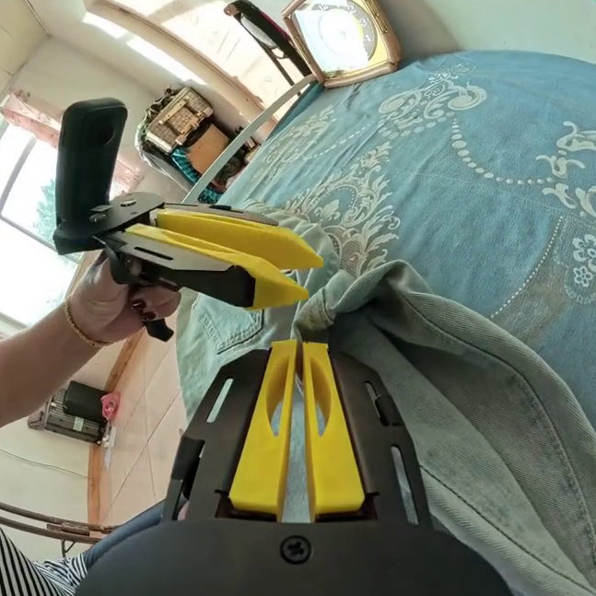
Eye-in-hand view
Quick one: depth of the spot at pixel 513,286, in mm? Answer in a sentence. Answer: The estimated depth of the spot at pixel 513,286 from the camera is 162 mm.
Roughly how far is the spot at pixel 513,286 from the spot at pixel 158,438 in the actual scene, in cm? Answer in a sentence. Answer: Between the spot at pixel 513,286 and the spot at pixel 158,438, the distance is 207.8 cm.
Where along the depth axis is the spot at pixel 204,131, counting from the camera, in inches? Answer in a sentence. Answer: Looking through the camera, the spot at pixel 204,131 is about 74.9 in away.
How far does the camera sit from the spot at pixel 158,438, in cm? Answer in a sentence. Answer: In this image, the depth of the spot at pixel 158,438 is roughly 153.3 cm.
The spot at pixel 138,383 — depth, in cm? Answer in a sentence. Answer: The camera sees the spot at pixel 138,383 at a depth of 232.4 cm.
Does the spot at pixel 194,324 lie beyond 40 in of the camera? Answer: No
